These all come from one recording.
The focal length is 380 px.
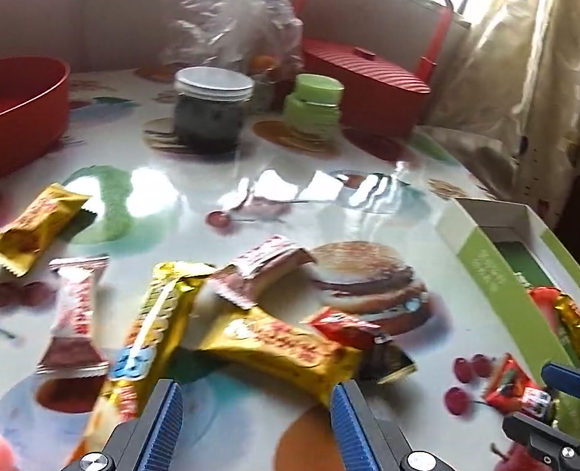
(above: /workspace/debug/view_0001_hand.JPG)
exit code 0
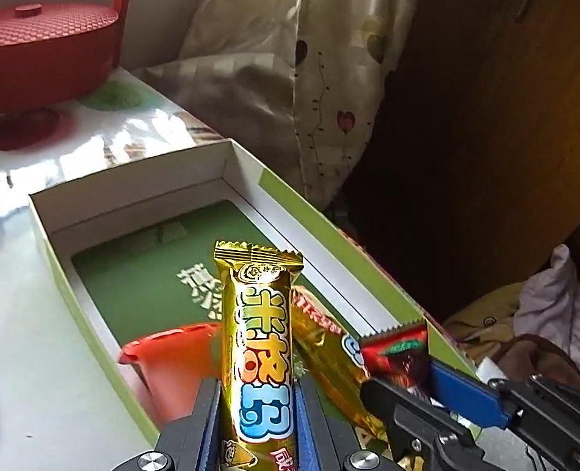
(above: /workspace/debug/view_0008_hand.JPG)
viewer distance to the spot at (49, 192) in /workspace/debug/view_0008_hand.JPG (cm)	17.7
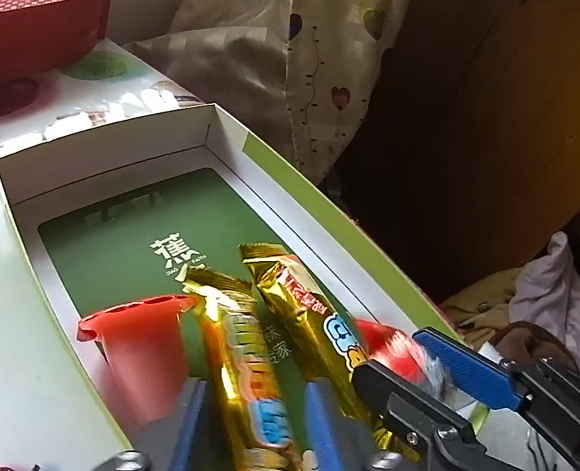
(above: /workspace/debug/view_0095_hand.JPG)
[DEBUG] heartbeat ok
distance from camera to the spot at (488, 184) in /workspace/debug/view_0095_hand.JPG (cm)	80.0
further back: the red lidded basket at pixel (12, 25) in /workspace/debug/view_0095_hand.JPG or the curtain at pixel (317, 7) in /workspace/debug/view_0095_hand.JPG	curtain
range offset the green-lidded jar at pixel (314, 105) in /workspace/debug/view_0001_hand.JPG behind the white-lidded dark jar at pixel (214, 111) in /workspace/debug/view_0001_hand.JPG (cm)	6.4
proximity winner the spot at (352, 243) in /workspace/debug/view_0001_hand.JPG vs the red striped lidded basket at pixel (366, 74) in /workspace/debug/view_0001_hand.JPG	spot at (352, 243) in /workspace/debug/view_0001_hand.JPG
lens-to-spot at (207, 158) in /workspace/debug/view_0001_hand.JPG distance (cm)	32.1
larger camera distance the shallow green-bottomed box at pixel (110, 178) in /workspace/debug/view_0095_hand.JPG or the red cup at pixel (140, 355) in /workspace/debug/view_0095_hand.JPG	shallow green-bottomed box
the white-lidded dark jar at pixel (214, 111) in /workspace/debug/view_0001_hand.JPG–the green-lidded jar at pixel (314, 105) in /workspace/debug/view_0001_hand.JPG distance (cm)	11.5
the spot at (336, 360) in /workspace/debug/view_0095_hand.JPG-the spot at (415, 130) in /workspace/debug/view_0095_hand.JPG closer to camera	spot at (336, 360) in /workspace/debug/view_0095_hand.JPG
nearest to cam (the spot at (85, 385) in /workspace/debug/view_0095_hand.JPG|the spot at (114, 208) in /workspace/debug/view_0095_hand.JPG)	spot at (85, 385) in /workspace/debug/view_0095_hand.JPG
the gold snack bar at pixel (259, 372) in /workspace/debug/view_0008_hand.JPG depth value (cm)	10.8
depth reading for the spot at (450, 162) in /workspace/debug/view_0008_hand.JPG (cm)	83.6
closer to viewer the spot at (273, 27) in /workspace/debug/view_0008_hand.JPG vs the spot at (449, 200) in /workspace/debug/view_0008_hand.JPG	spot at (273, 27) in /workspace/debug/view_0008_hand.JPG
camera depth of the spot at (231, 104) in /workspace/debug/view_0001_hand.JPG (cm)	31.9
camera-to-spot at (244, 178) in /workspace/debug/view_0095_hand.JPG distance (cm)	24.6
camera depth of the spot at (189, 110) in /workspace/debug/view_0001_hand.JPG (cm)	31.4
